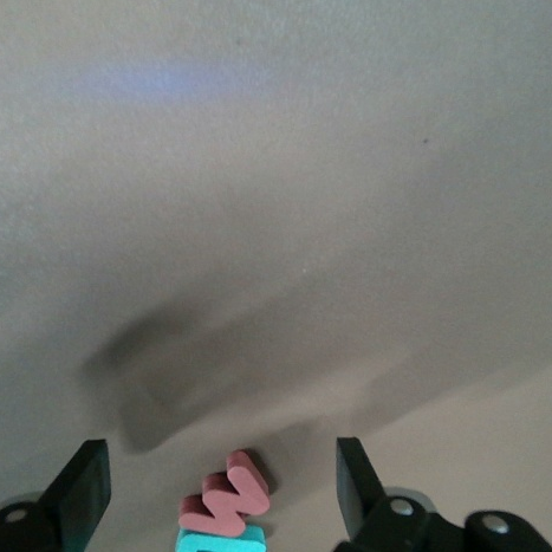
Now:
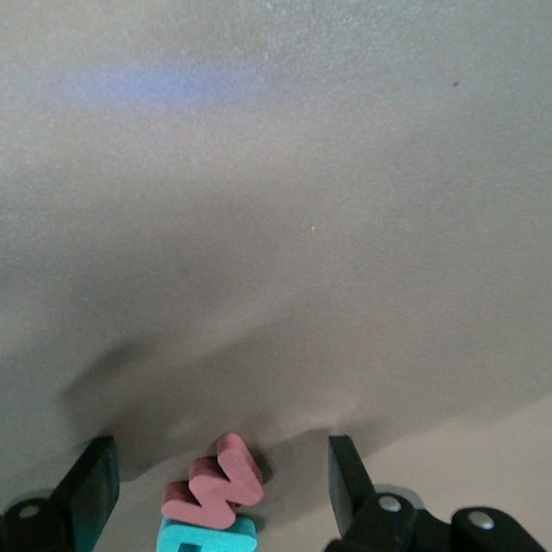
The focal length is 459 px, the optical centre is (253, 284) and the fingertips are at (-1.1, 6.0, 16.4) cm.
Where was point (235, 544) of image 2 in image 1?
[246, 550]
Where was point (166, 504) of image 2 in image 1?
[182, 516]
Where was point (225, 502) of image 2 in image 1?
[235, 513]
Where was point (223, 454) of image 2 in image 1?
[233, 470]
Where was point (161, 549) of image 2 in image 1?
out of view
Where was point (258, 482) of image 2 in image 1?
[265, 494]
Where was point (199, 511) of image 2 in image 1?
[212, 521]
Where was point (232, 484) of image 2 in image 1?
[241, 497]
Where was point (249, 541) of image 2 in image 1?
[259, 547]
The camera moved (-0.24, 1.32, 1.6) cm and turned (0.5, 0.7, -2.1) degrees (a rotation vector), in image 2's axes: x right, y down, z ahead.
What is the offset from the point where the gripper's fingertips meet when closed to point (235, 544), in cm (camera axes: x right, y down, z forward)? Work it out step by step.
Match in image 1: (246, 550)
Lens distortion: small, but the shift is too small to rely on once the turn is undone
Estimated depth ≈ 16.1 cm
Right of the camera = (x - centre x) · depth / focal length = (235 - 253) · 16.1 / 459 = -0.6 cm
Down from the camera = (y - centre y) · depth / focal length = (544 - 284) · 16.1 / 459 = 9.1 cm
From the fingertips = (right, down, depth) - fingertips = (-0.6, 9.1, 16.1) - (-1.1, 6.0, 16.4) = (0.5, 3.1, -0.3) cm
Would the fingertips close on that exact spot? no
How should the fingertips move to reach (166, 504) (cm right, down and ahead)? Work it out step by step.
Match in image 1: (182, 516)
Lens distortion: small
Corrected for the turn = (182, 516) rotated by (-0.5, -0.7, 2.1) degrees = (167, 519)
Parallax in y = 519 - 504 = 15 px
Pixels from centre = 519 - 284 = 235 px
Depth = (focal length · move down - pixels from centre · move ahead) / parallax = (459 · 1.32 - 235 · 1.6) / 15 = (605.88 - 376) / 15 = 229.88 / 15 = 15.3 cm
Right of the camera = (x - centre x) · depth / focal length = (166 - 253) · 15.3 / 459 = -2.9 cm
Down from the camera = (y - centre y) · depth / focal length = (504 - 284) · 15.3 / 459 = 7.3 cm
From the fingertips = (right, down, depth) - fingertips = (-2.9, 7.3, 15.3) - (-1.1, 6.0, 16.4) = (-1.8, 1.3, -1.1) cm
Would the fingertips close on that exact spot? maybe
